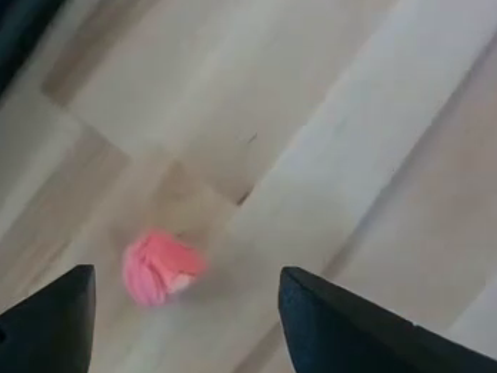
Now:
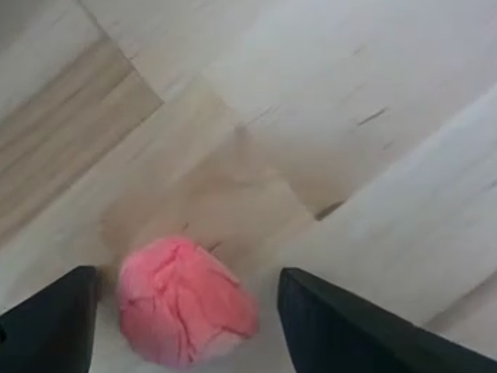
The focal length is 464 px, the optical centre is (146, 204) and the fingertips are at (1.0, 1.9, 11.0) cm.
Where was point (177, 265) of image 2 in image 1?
[151, 245]
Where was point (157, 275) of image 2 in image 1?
[140, 253]
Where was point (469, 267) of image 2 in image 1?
[345, 215]
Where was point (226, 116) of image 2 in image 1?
[167, 157]
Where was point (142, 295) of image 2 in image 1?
[135, 267]
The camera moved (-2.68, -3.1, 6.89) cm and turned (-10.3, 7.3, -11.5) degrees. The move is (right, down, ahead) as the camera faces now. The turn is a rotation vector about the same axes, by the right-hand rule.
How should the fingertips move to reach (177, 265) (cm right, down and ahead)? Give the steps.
Same point in image 1: (151, 245)
Lens distortion: small
With the camera's turn undone = (151, 245) rotated by (10.3, -7.3, 11.5) degrees = (92, 156)
Parallax in y = 156 − 265 = -109 px
Pixels from centre = 156 − 204 = -48 px
Depth = (focal length × move down − pixels from centre × move ahead) ÷ parallax = (464 × (-3.1) − (-48) × 6.89) ÷ (-109) = (-1438.4 − (-330.72)) ÷ (-109) = -1107.68 ÷ (-109) = 10.2 cm
Right of the camera = (x − centre x) × depth ÷ focal length = (177 − 146) × 10.2 ÷ 464 = 0.7 cm
Down from the camera = (y − centre y) × depth ÷ focal length = (265 − 204) × 10.2 ÷ 464 = 1.3 cm
From the fingertips = (right, down, depth) − fingertips = (0.7, 1.3, 10.2) − (1.0, 1.9, 11.0) = (-0.3, -0.6, -0.8) cm
Between the fingers? yes
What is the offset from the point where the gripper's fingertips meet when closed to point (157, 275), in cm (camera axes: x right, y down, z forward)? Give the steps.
Same point in image 1: (140, 253)
Lens distortion: small
With the camera's turn undone = (140, 253) rotated by (10.3, -7.3, 11.5) degrees = (79, 162)
Parallax in y = 162 − 275 = -113 px
Pixels from centre = 162 − 204 = -42 px
Depth = (focal length × move down − pixels from centre × move ahead) ÷ parallax = (464 × (-3.1) − (-42) × 6.89) ÷ (-113) = (-1438.4 − (-289.38)) ÷ (-113) = -1149.02 ÷ (-113) = 10.2 cm
Right of the camera = (x − centre x) × depth ÷ focal length = (157 − 146) × 10.2 ÷ 464 = 0.2 cm
Down from the camera = (y − centre y) × depth ÷ focal length = (275 − 204) × 10.2 ÷ 464 = 1.6 cm
From the fingertips = (right, down, depth) − fingertips = (0.2, 1.6, 10.2) − (1.0, 1.9, 11.0) = (-0.8, -0.3, -0.8) cm
Between the fingers? yes
